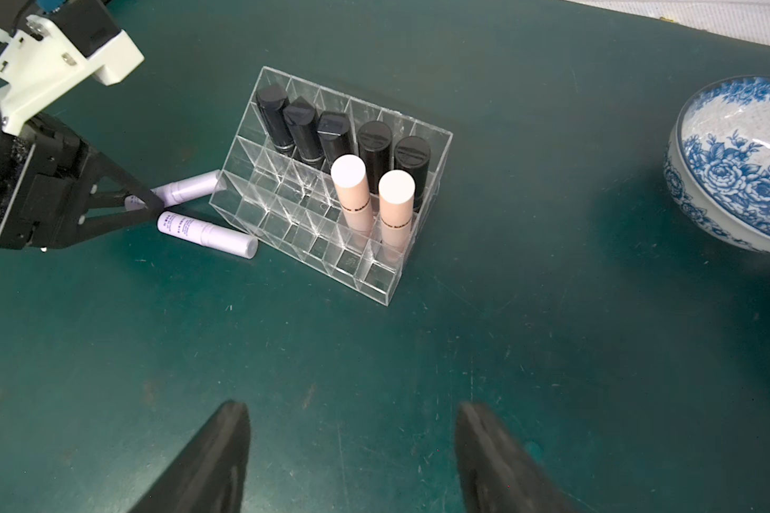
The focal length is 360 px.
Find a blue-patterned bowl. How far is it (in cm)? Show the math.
Position in the image: (759, 164)
Edges: (751, 76), (751, 250)
Span in the image = 250 - 76 = 174 px
Actual span ≈ 11.4 cm
Depth = focal length · actual span / span in the image = 360 · 11.4 / 174 = 23.6 cm
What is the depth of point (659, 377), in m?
0.226
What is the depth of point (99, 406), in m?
0.251
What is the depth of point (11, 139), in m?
0.195
